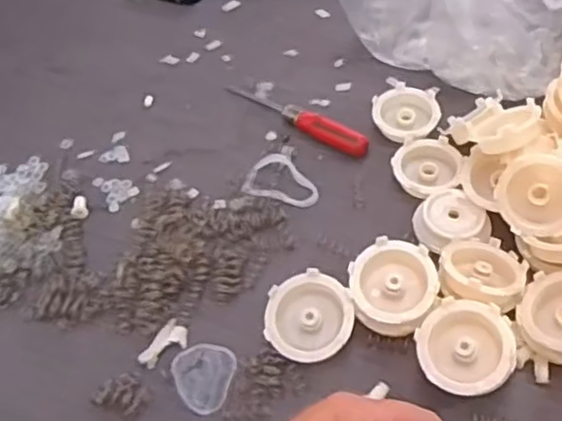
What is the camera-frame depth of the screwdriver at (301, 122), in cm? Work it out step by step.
Edges: (227, 88), (367, 152)
Physical size across the line of sight ≈ 12.6 cm
Apparent size = √((367 − 227)² + (152 − 88)²) = 154 px
Focal length ≈ 680 px
Distance from the camera = focal length × physical size / apparent size = 680 × 12.6 / 154 = 55.6 cm
